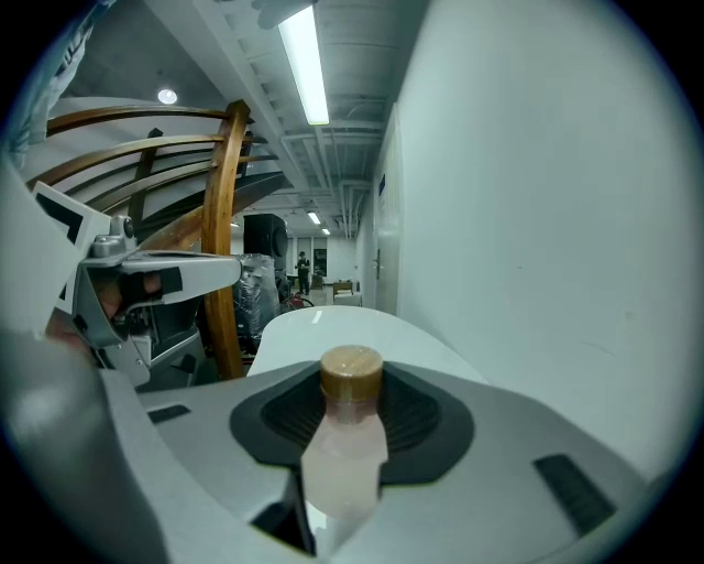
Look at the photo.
How much farther from the camera is pixel (292, 253) than pixel (241, 186)?
=> Pixel (292, 253) is 7.9 feet farther back.
What is the distance between the camera and pixel (314, 264)?
=> About 12.2 feet from the camera.
What's the depth to pixel (483, 291)?
=> About 1.1 feet.
Which one is less deep in the scene, pixel (249, 286) or pixel (342, 291)?
=> Going with pixel (249, 286).
How much distance separates the camera from pixel (347, 186)?
=> I'd say 7.4 feet.
Judging from the image, how far is pixel (249, 286) from pixel (292, 253)?
=> Around 8.0 feet, point to point.
